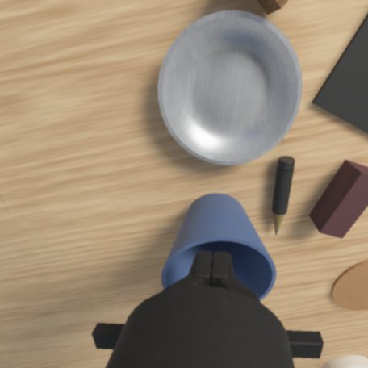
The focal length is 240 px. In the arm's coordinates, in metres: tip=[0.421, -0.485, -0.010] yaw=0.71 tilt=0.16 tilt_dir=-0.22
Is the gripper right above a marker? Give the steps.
Marker: at (283, 189)
Spot straight below the gripper: (212, 235)
Offset right in the picture ≈ 0.065 m
Offset up in the picture ≈ 0.002 m
Picture right, in the arm's axes = (cos(yaw), sin(yaw)) = (cos(0.71), sin(0.71)) = (0.758, 0.652)
Picture up, in the arm's axes = (-sin(yaw), cos(yaw)) = (-0.652, 0.758)
Move = offset right * picture right + offset up * picture up = 0.065 * (0.758, 0.652) + 0.002 * (-0.652, 0.758) = (0.048, 0.044) m
Target = tip + move = (0.421, -0.485) + (0.048, 0.044) = (0.469, -0.441) m
Distance to move = sqrt(0.048^2 + 0.044^2) = 0.065 m
Lined up (within 0.02 m)? 0.065 >= 0.02, so no
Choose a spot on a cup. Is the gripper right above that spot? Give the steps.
Cup: at (221, 225)
Spot straight below the gripper: (212, 235)
Offset right in the picture ≈ 0.007 m
Offset up in the picture ≈ 0.002 m
Picture right, in the arm's axes = (cos(yaw), sin(yaw)) = (cos(0.71), sin(0.71)) = (0.758, 0.652)
Picture up, in the arm's axes = (-sin(yaw), cos(yaw)) = (-0.652, 0.758)
Move = offset right * picture right + offset up * picture up = 0.007 * (0.758, 0.652) + 0.002 * (-0.652, 0.758) = (0.004, 0.006) m
Target = tip + move = (0.421, -0.485) + (0.004, 0.006) = (0.425, -0.479) m
Distance to move = sqrt(0.004^2 + 0.006^2) = 0.007 m
Lined up (within 0.02 m)? 0.007 < 0.02, so yes
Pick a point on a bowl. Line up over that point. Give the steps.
Bowl: at (230, 87)
Spot straight below the gripper: (212, 235)
Offset right in the picture ≈ 0.018 m
Offset up in the picture ≈ 0.086 m
Picture right, in the arm's axes = (cos(yaw), sin(yaw)) = (cos(0.71), sin(0.71)) = (0.758, 0.652)
Picture up, in the arm's axes = (-sin(yaw), cos(yaw)) = (-0.652, 0.758)
Move = offset right * picture right + offset up * picture up = 0.018 * (0.758, 0.652) + 0.086 * (-0.652, 0.758) = (-0.042, 0.077) m
Target = tip + move = (0.421, -0.485) + (-0.042, 0.077) = (0.379, -0.408) m
Distance to move = sqrt((-0.042)^2 + 0.077^2) = 0.088 m
Lined up to begin with (within 0.02 m)? 0.088 >= 0.02, so no
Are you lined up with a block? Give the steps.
Block: at (345, 198)
Spot straight below the gripper: (212, 235)
Offset right in the picture ≈ 0.116 m
Offset up in the picture ≈ -0.003 m
Picture right, in the arm's axes = (cos(yaw), sin(yaw)) = (cos(0.71), sin(0.71)) = (0.758, 0.652)
Picture up, in the arm's axes = (-sin(yaw), cos(yaw)) = (-0.652, 0.758)
Move = offset right * picture right + offset up * picture up = 0.116 * (0.758, 0.652) + (-0.003) * (-0.652, 0.758) = (0.090, 0.073) m
Target = tip + move = (0.421, -0.485) + (0.090, 0.073) = (0.511, -0.412) m
Distance to move = sqrt(0.090^2 + 0.073^2) = 0.116 m
Lined up (within 0.02 m)? 0.116 >= 0.02, so no
